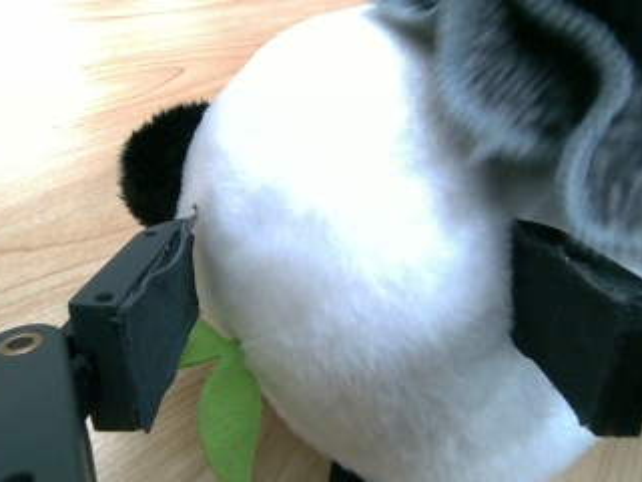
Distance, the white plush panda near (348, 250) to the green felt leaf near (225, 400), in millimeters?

68 mm

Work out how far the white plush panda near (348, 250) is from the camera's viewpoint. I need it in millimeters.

108 mm

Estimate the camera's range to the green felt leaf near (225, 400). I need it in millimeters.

138 mm

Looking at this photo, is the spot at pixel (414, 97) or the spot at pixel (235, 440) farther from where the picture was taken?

the spot at pixel (235, 440)

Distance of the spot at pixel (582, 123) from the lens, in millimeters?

99 mm

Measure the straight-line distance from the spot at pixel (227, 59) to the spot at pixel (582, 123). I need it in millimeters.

196 mm

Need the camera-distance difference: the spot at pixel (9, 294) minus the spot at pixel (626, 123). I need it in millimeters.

35 mm

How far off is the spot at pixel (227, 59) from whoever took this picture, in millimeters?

242 mm

